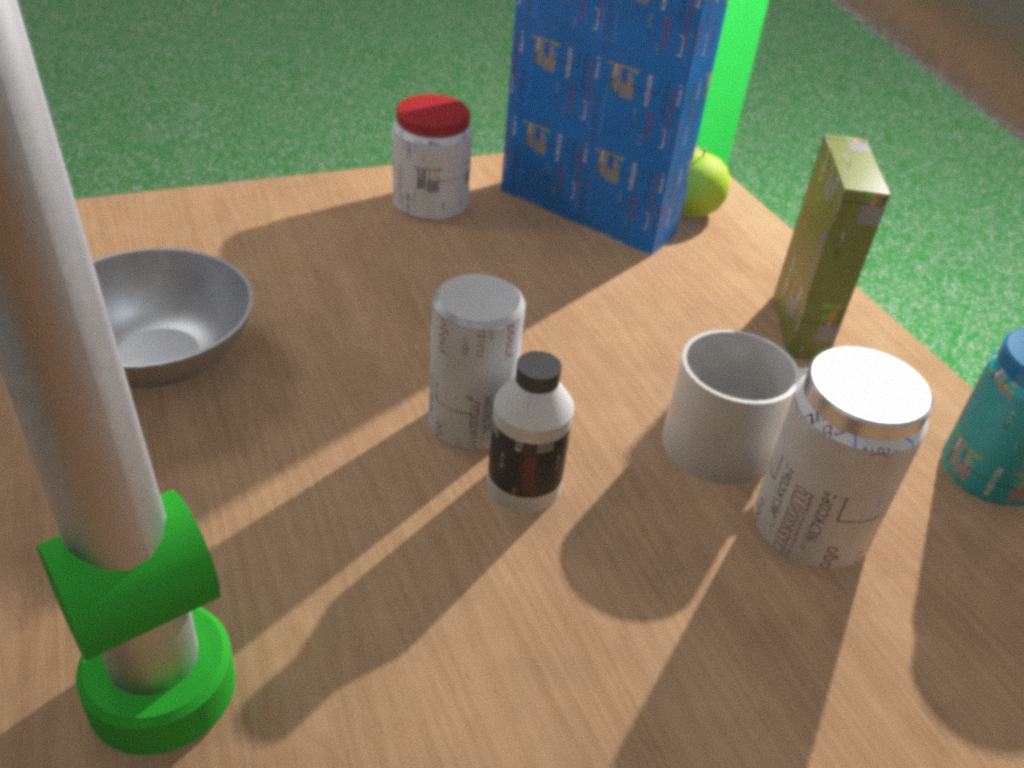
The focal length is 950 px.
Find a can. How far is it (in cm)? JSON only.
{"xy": [471, 355], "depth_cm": 66.0}
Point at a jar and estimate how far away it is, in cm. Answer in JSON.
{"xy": [841, 456], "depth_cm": 59.2}
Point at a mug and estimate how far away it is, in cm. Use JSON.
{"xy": [724, 423], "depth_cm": 68.1}
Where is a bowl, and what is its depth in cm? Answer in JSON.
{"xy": [172, 311], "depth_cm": 80.8}
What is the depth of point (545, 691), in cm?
56.9
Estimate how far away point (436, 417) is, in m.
0.714
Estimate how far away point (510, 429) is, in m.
0.634
